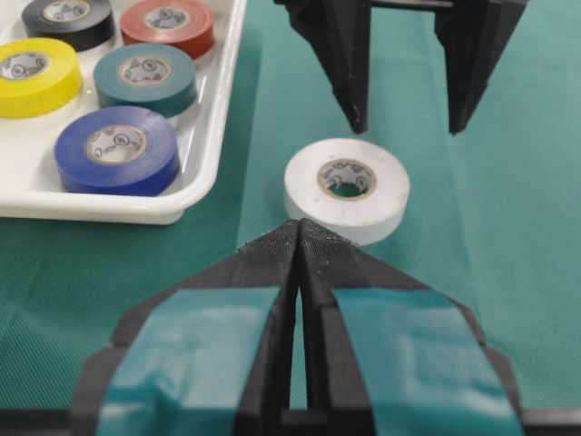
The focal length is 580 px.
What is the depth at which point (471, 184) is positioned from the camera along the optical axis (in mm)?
349

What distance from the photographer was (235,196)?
13.20 inches

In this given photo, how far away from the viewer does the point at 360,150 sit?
0.35 meters

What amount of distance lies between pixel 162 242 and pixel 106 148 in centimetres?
7.1

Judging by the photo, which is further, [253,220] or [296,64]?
[296,64]

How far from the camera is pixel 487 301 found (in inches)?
11.46

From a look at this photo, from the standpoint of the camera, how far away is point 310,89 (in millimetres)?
409

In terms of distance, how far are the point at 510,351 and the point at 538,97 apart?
0.22 meters

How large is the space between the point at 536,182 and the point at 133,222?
242mm

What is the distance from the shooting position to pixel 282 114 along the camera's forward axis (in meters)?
0.39

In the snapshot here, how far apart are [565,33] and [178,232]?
0.38m

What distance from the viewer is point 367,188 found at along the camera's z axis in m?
0.34

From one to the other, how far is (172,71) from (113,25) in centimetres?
9.6

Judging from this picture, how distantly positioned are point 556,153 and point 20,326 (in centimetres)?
33.4

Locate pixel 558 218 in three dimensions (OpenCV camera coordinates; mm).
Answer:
(163, 2, 336)

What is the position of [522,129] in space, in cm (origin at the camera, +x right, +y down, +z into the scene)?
(16.4, -5.7, 38.9)

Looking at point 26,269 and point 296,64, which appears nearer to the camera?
point 26,269

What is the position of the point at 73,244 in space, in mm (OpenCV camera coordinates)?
(-110, 16, 309)

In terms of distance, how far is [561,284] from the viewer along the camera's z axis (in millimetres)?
302

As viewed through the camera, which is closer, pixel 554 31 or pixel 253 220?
pixel 253 220

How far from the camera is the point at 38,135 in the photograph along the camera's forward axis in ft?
1.21
